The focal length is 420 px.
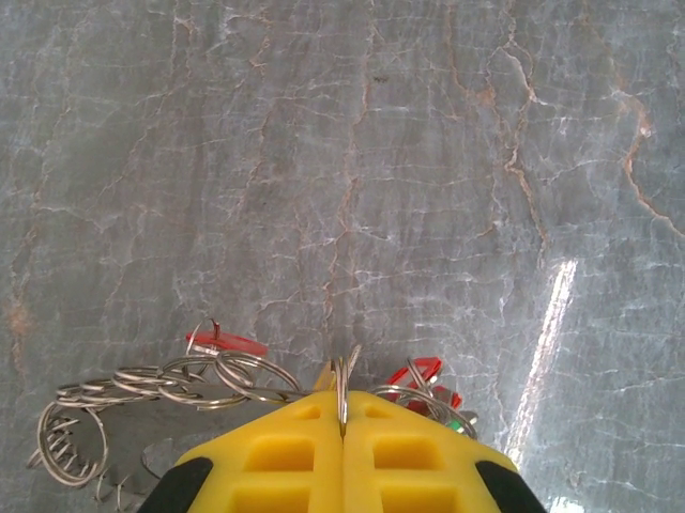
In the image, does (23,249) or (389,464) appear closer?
(389,464)

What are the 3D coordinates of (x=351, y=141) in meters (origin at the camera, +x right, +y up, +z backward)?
(0.008, 0.066, -0.240)

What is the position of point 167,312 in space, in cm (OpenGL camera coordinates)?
(-8.8, -2.9, -21.8)

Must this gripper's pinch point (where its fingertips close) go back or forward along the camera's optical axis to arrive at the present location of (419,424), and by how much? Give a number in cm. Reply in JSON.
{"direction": "back", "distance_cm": 1.9}

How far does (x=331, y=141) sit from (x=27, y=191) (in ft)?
0.569

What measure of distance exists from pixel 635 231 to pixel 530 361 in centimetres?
9.4

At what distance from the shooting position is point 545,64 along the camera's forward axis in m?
0.251

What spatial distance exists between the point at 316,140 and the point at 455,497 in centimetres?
21.0

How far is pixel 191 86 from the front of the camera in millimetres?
249

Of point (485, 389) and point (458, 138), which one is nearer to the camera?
point (485, 389)

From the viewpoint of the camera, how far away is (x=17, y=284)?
0.222m

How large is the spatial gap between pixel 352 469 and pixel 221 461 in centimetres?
2.0

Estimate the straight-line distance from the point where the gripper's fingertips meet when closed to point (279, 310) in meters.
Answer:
0.129

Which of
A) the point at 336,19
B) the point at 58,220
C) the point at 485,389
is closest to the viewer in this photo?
the point at 485,389

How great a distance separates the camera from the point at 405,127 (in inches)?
9.51

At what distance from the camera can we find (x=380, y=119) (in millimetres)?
243

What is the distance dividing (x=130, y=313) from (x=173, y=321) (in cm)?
2.4

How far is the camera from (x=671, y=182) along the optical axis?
233mm

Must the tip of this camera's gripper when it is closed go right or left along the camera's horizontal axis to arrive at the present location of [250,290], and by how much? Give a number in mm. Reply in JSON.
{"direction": "left", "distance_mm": 46}

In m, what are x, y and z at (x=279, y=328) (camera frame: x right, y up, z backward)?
(-0.029, -0.037, -0.216)

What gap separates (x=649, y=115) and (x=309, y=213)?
205 mm

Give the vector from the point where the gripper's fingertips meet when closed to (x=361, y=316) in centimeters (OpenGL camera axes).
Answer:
(1.1, 0.4, -12.4)

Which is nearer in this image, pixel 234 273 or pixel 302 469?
pixel 302 469

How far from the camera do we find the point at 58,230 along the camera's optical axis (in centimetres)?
22.9

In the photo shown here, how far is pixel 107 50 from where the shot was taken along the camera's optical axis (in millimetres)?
255

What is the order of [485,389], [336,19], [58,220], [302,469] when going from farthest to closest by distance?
[336,19] > [58,220] > [485,389] > [302,469]

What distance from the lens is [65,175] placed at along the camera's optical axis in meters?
0.236
